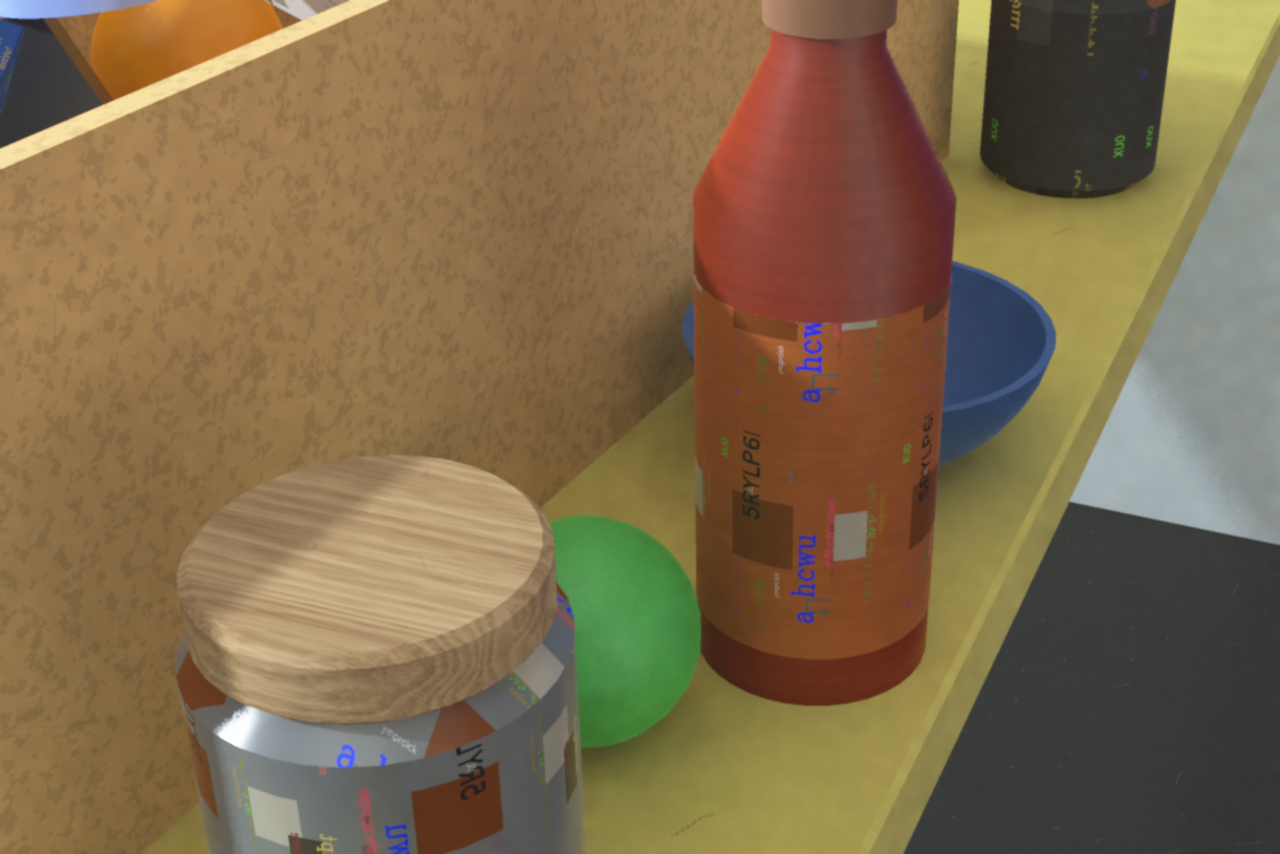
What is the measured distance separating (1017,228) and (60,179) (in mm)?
455

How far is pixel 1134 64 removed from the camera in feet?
2.35

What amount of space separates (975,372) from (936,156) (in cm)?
18.1

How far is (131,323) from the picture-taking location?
379mm

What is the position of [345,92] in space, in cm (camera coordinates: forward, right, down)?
(42.3, -6.9, -7.8)

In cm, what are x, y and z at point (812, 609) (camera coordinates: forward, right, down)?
(45.0, 4.3, 4.5)

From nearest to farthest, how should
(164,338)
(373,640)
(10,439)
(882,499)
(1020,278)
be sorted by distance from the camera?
(373,640)
(10,439)
(164,338)
(882,499)
(1020,278)

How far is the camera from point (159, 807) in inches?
16.74

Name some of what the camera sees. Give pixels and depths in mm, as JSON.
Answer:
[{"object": "bottle", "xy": [820, 365], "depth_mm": 416}]

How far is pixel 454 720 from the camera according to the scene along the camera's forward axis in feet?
1.00

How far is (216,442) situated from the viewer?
41.2cm

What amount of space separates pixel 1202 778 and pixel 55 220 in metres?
1.57

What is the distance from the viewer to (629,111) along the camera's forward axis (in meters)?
0.54

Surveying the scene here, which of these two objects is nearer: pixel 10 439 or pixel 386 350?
pixel 10 439

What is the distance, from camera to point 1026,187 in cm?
74.9

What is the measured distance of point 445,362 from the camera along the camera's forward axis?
486 millimetres

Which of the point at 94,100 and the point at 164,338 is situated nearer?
the point at 164,338

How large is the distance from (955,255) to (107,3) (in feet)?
1.06
